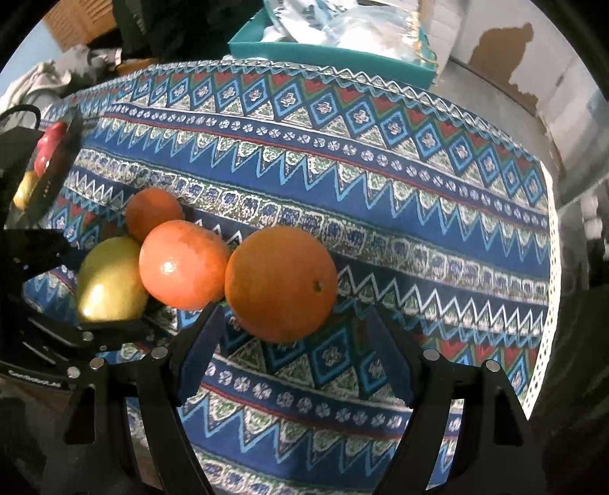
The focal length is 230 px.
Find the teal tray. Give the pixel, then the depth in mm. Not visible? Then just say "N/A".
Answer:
column 327, row 50, 261 mm
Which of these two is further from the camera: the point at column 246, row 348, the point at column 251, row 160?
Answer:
point at column 251, row 160
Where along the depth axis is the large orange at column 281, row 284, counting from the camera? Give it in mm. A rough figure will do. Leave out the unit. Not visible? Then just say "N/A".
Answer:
110
